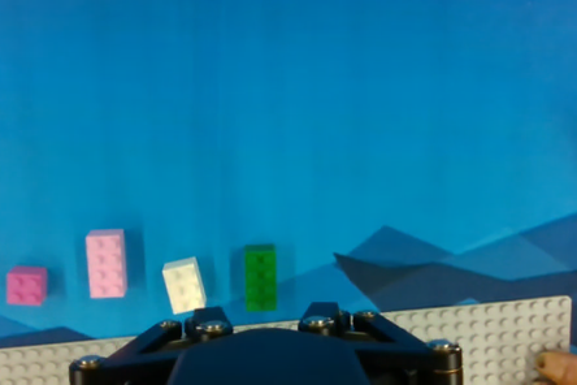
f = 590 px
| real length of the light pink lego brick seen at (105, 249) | 3.4 cm |
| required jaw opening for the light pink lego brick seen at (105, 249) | 1.7 cm |
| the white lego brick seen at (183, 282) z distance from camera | 29.4 cm |
